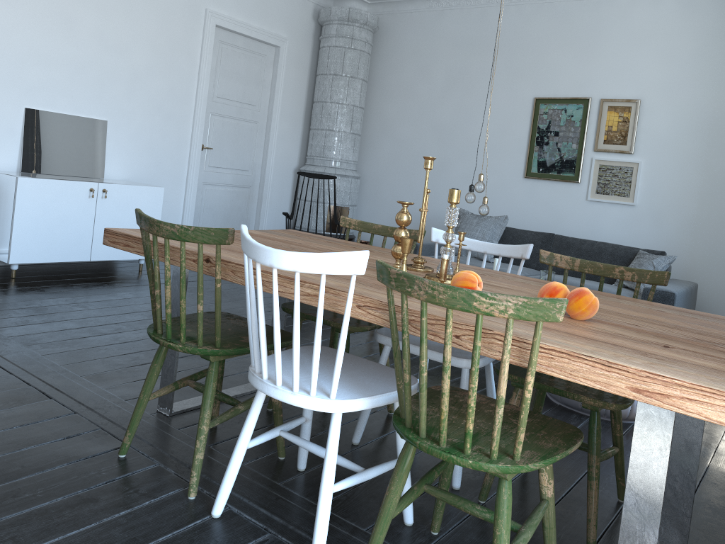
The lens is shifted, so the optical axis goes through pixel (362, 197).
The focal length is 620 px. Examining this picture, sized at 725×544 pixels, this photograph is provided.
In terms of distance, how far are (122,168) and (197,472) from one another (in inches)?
165

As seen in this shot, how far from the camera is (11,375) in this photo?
8.72 feet

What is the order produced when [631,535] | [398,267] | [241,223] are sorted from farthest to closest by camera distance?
1. [241,223]
2. [398,267]
3. [631,535]

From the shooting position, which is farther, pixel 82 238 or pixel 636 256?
pixel 636 256

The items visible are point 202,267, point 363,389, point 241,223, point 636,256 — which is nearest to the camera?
point 363,389

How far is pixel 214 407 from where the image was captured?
2.37 m

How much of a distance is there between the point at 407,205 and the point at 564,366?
0.84m

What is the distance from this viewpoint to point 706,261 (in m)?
5.31

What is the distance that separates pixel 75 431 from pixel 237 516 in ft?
2.55

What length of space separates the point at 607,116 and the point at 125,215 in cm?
438

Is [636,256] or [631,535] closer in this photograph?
[631,535]

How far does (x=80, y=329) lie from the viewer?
11.3 ft

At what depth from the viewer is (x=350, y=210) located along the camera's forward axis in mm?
7200

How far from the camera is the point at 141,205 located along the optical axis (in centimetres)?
514

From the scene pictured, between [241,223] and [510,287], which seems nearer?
[510,287]

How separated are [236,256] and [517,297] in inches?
40.5

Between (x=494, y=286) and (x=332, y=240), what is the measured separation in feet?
3.20

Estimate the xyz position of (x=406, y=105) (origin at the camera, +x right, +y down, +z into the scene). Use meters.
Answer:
(0.51, -1.07, 7.19)

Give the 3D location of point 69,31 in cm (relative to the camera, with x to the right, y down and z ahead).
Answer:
(-238, -135, 507)

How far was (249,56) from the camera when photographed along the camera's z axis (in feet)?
22.0

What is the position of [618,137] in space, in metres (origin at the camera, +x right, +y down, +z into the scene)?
(2.38, -0.56, 5.79)

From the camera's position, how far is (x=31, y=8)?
481 cm

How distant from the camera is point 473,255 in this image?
5.82 m
